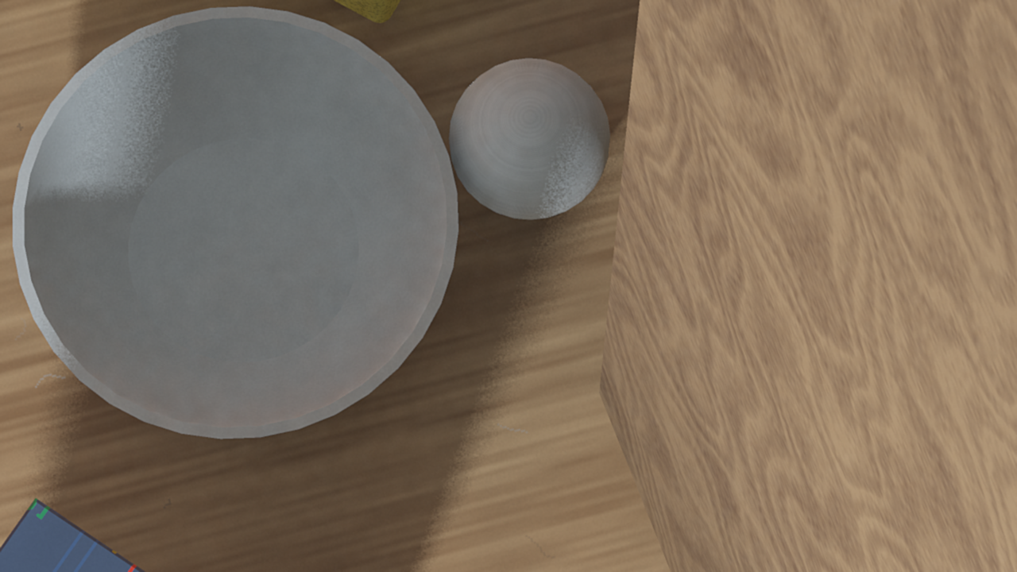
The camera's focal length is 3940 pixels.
<question>How far into the scene is the bowl @ (235, 222), counting from the camera?</question>
<answer>Around 105.7 cm.</answer>
<question>What's the camera's distance to the ball @ (529, 139)?</question>
<answer>About 102.3 cm.</answer>
<question>Depth of the spot at pixel (124, 265) from the viewer?</question>
<answer>Roughly 105.4 cm from the viewpoint.</answer>
<question>Is the spot at pixel (239, 132) less than 200 cm out from the lens?</question>
<answer>Yep</answer>
